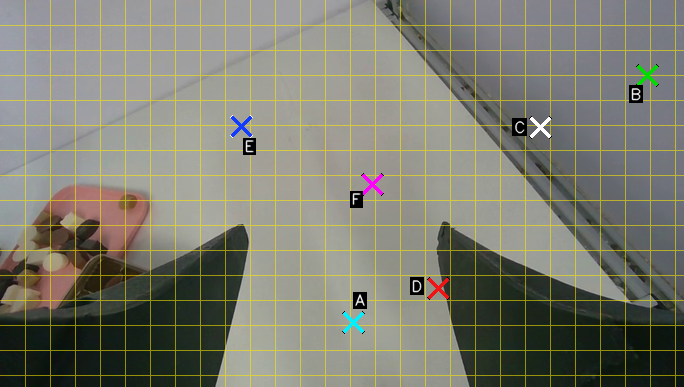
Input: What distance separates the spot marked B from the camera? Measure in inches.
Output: 11.5 inches
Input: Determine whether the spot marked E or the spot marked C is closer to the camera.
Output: the spot marked C
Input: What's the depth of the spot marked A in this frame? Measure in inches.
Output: 14.7 inches
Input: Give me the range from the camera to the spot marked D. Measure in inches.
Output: 14.5 inches
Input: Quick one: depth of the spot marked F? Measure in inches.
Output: 18.0 inches
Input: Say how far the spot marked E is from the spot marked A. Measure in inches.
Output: 14.7 inches
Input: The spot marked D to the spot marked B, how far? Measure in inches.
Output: 10.5 inches
